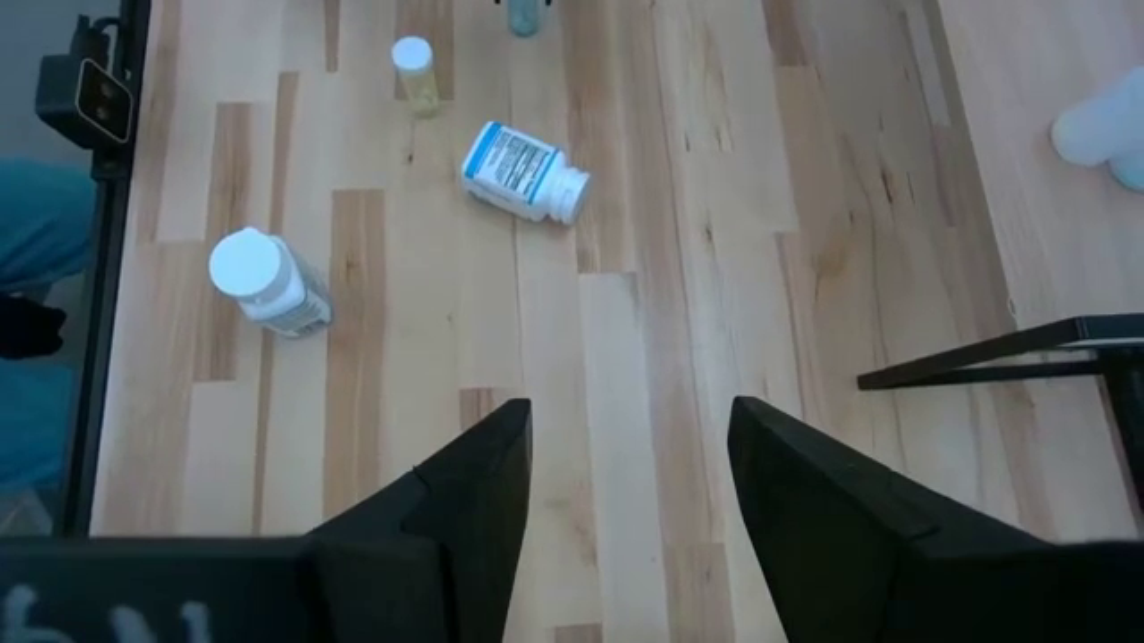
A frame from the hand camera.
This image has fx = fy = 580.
The estimated width of the bottle seen at (519, 175) is 5.2 centimeters.
The breadth of the white cap seen at (247, 258) is about 4.1 centimeters.
From one end to the other, the bottle seen at (519, 175) is roughly 8.6 centimeters.
Measured from the camera, the farther of the white cap seen at (247, 258) and the bottle seen at (519, 175) is the bottle.
